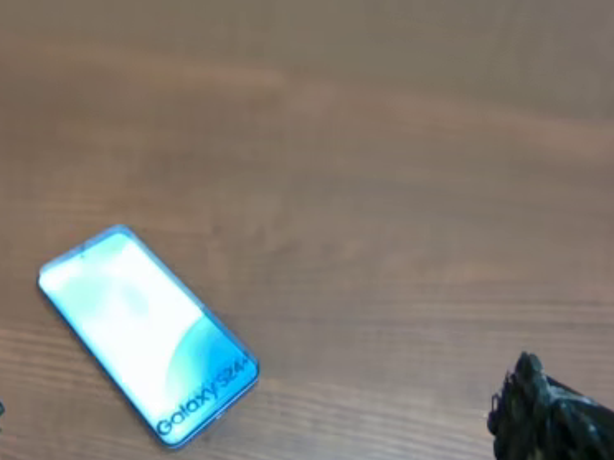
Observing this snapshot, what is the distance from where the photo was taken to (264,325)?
373mm

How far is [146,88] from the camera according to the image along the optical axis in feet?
1.80

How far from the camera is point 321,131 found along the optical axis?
535 mm

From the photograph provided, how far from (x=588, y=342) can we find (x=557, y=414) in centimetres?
35.9

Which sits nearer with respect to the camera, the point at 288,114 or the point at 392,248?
the point at 392,248

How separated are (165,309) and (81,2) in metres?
0.39

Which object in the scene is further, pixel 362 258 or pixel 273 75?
pixel 273 75

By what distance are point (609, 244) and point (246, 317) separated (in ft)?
1.05

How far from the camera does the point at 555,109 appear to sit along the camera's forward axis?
0.62 meters

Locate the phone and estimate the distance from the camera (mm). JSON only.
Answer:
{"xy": [149, 332], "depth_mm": 343}

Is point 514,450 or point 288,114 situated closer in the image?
point 514,450

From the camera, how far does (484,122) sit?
0.58 meters

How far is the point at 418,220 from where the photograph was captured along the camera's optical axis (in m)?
0.47

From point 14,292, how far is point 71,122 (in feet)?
0.66

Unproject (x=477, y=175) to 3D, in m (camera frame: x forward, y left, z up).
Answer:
(0.520, -0.159, 0.052)

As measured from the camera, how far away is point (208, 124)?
519 millimetres

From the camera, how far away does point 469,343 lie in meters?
0.39

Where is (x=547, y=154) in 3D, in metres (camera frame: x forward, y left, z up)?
(0.559, -0.240, 0.077)
